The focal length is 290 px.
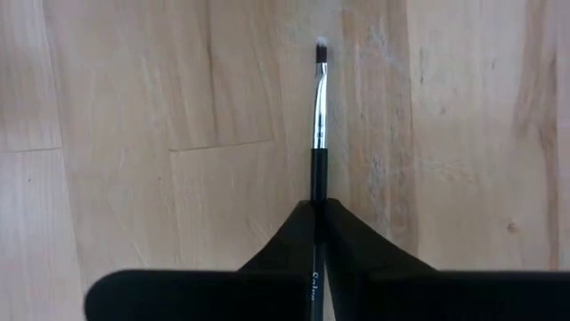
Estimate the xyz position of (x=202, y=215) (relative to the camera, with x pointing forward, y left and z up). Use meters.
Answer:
(0.110, 0.032, -0.021)

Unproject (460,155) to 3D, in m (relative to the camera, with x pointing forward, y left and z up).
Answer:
(0.102, -0.061, 0.002)

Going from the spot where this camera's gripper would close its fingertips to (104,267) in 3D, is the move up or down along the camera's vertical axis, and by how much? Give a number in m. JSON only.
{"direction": "down", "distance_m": 0.024}

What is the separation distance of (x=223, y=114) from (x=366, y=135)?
0.052 metres

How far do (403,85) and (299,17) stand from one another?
0.042 m

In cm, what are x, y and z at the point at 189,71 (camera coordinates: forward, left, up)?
(10.2, 3.5, 3.1)

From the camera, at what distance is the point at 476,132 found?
10.1cm

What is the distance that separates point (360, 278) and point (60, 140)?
114 millimetres

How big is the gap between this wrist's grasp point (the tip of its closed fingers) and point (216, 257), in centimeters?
4.2

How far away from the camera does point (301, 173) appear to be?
0.352 feet

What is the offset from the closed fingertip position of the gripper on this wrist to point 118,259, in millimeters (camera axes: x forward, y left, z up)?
(4, 77, -20)

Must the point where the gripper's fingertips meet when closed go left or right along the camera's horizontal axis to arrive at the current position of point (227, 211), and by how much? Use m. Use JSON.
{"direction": "left", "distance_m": 0.033}

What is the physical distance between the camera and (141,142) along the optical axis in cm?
10.6

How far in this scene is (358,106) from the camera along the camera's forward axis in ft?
0.333

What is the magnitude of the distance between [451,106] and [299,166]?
0.186ft

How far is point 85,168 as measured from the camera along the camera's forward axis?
108 mm

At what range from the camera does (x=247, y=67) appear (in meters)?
0.101

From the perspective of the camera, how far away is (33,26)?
0.100 meters

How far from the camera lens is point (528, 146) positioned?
10.1 centimetres

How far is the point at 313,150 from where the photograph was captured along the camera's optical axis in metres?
0.105

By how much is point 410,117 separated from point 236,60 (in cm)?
6.4

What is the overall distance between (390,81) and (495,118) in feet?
0.127
